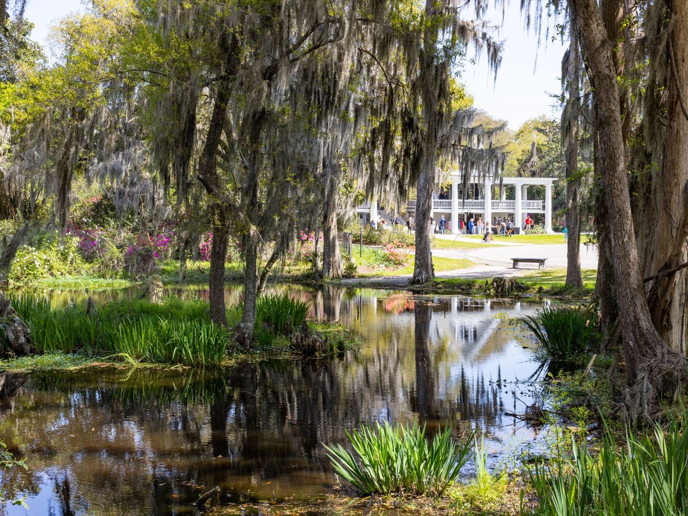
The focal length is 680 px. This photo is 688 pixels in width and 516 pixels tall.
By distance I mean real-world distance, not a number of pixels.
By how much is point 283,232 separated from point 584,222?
201 inches

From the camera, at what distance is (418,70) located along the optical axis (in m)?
11.5

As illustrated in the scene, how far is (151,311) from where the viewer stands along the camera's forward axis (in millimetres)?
13245

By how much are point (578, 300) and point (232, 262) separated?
49.3 feet

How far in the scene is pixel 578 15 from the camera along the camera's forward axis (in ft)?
24.5

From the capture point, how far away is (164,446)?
7162 millimetres

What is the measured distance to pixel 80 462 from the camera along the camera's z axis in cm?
659

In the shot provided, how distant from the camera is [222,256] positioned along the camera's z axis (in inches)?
474

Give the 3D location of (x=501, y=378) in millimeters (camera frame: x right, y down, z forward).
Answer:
(2366, 1816, 10250)

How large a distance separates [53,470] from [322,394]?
12.9 feet

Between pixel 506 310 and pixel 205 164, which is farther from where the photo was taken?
pixel 506 310

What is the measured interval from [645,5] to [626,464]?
7013 millimetres

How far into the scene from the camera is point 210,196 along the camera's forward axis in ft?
36.3

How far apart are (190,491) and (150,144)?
8.49 m

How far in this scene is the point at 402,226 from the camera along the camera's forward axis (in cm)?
3725

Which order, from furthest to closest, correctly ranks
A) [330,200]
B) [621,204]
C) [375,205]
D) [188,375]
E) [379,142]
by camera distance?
[375,205]
[330,200]
[379,142]
[188,375]
[621,204]

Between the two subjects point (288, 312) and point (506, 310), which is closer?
point (288, 312)

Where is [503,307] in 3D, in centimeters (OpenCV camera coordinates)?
(435, 135, 1857)

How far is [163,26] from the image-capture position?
10177mm

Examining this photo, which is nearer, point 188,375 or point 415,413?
point 415,413

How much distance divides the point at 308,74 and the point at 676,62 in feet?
19.4

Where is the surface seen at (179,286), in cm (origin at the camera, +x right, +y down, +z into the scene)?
(-585, 101, 2391)

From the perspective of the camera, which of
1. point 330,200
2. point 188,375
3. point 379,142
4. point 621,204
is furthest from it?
point 330,200
